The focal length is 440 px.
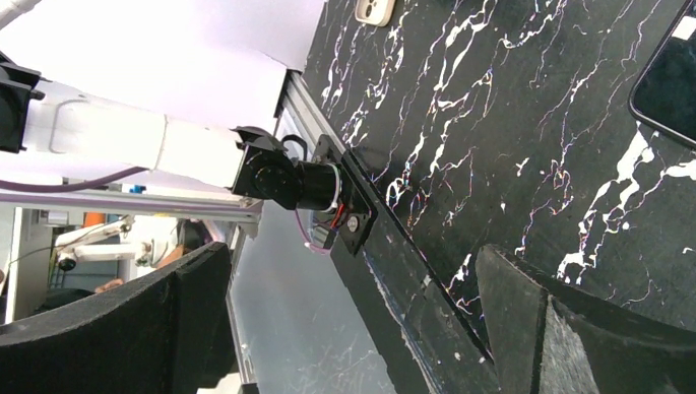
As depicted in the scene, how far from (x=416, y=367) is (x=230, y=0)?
60.4 centimetres

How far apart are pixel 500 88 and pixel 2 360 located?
359 millimetres

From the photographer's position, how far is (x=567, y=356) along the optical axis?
78 millimetres

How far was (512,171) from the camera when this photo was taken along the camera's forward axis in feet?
1.100

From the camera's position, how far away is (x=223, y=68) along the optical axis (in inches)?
30.06

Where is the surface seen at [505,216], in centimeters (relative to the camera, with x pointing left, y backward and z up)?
(-12.3, -33.6, -1.5)

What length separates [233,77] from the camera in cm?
77.8

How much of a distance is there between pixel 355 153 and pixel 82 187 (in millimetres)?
489

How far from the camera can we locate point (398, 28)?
502mm

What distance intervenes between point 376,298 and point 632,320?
42.1 cm

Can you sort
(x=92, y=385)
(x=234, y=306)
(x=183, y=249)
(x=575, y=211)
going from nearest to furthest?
(x=92, y=385), (x=575, y=211), (x=234, y=306), (x=183, y=249)

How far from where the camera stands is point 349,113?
0.594m

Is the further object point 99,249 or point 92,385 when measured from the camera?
point 99,249

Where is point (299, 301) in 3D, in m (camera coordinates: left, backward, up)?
(0.074, -0.686, -0.161)

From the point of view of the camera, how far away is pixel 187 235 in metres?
1.246

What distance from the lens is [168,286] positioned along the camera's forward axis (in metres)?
0.105

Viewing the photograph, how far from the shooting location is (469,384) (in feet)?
1.165

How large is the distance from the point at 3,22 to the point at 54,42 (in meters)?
0.335

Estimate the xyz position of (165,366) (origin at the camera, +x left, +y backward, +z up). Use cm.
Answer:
(4.2, -10.3, -3.9)

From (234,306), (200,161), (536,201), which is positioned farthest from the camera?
(234,306)

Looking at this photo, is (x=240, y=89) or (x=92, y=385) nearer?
(x=92, y=385)

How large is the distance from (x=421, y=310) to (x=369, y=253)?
11.4 cm

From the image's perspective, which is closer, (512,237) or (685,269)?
(685,269)
